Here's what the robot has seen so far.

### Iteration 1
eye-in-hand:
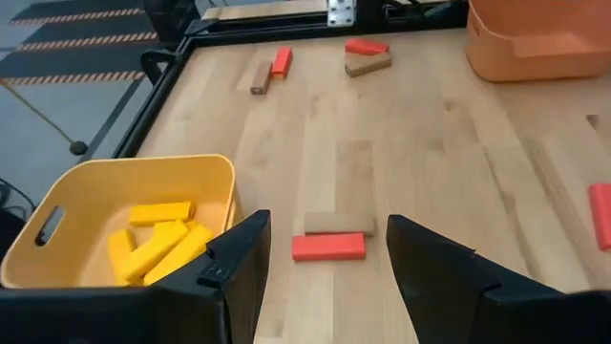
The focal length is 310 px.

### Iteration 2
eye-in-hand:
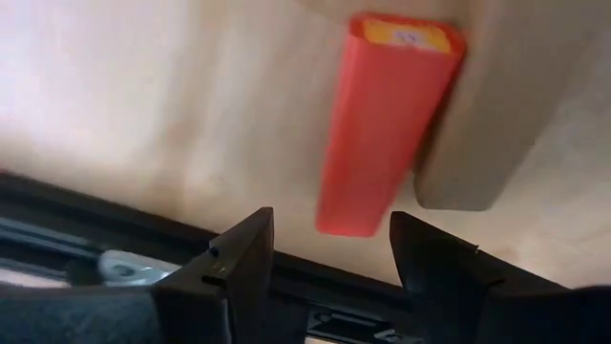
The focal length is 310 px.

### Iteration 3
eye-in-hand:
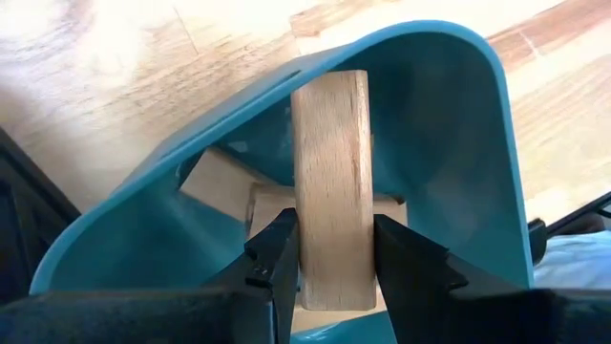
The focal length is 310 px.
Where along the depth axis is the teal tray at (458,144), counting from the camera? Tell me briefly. 0.119 m from the camera.
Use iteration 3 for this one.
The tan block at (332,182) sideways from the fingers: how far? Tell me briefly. 0.003 m left, approximately.
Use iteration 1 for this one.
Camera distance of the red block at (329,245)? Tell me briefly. About 0.323 m.
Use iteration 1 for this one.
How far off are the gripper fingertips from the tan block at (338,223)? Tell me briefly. 0.238 m from the fingertips.
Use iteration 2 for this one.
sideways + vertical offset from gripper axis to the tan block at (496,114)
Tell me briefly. About 0.035 m right and 0.044 m up.
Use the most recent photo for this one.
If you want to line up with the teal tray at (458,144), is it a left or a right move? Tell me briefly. Right, as far as I can tell.
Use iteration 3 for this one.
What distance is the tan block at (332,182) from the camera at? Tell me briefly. Looks like 0.094 m.
